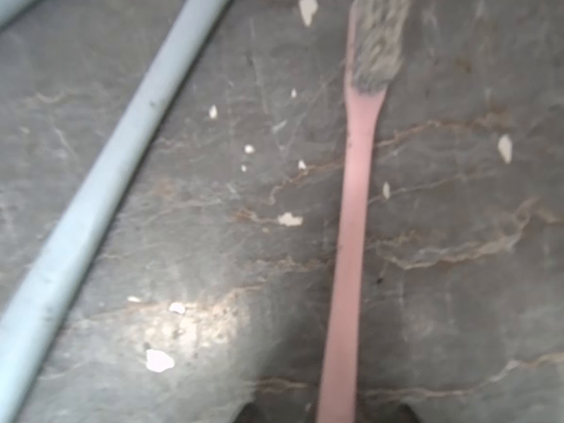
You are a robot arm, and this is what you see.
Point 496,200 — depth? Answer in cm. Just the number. 7.8
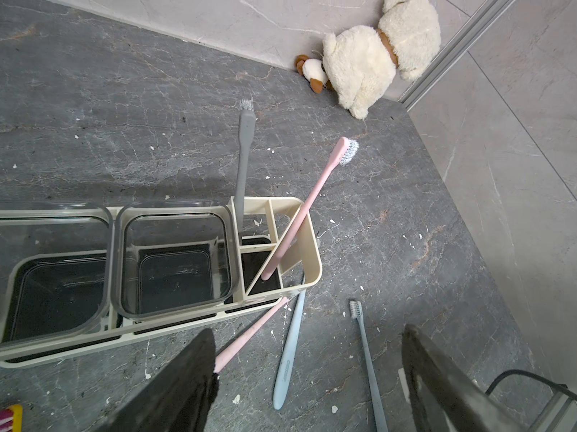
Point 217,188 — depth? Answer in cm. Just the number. 33.8
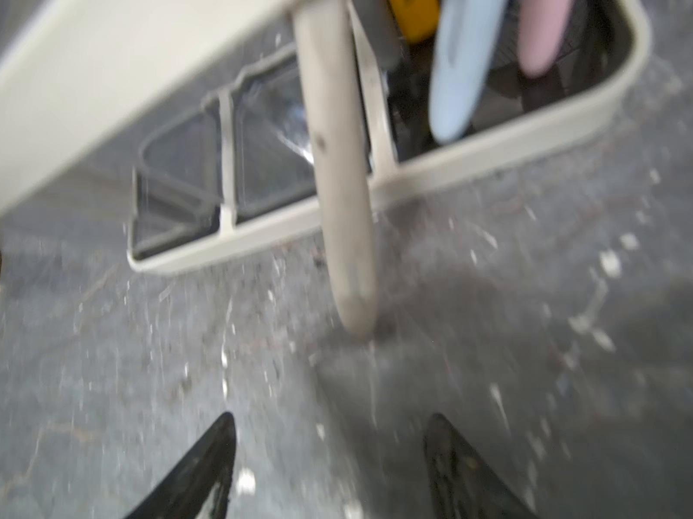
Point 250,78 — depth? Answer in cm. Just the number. 16.7
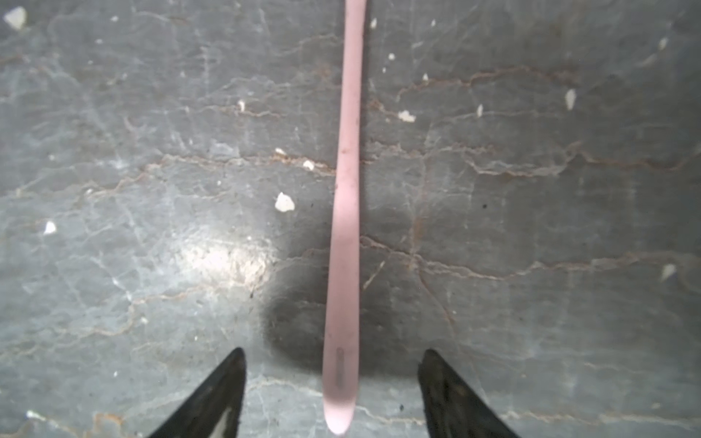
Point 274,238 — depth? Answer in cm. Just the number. 10.0
